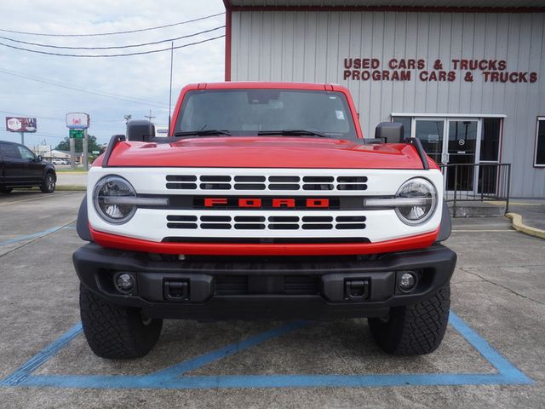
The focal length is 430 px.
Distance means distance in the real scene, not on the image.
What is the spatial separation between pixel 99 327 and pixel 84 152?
4318 cm

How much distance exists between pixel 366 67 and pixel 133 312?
1078cm

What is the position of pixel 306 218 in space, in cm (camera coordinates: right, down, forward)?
(17, 7, 212)

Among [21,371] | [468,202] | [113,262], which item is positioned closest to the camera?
[113,262]

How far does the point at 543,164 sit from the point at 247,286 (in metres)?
12.8

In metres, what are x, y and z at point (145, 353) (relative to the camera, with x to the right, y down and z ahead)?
(-0.82, 0.96, 2.75)

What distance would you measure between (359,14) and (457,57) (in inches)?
117

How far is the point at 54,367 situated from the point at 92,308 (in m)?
0.56

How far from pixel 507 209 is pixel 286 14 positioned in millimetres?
7351

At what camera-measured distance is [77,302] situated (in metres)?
3.84

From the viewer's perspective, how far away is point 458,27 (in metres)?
11.7

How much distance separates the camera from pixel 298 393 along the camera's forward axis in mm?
2354

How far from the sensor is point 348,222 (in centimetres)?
215

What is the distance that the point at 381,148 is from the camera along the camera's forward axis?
2.60m

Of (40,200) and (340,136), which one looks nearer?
(340,136)

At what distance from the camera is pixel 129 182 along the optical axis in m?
2.18

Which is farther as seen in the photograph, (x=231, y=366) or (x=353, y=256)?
(x=231, y=366)

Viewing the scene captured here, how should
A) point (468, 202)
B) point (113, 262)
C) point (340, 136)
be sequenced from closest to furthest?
1. point (113, 262)
2. point (340, 136)
3. point (468, 202)

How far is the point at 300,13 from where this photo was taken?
37.5 ft

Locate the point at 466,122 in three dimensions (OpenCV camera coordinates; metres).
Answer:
(5.44, -2.31, 11.96)

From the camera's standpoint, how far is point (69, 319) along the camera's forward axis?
136 inches

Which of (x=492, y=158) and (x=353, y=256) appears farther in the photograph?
(x=492, y=158)

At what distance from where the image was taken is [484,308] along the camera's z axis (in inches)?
145
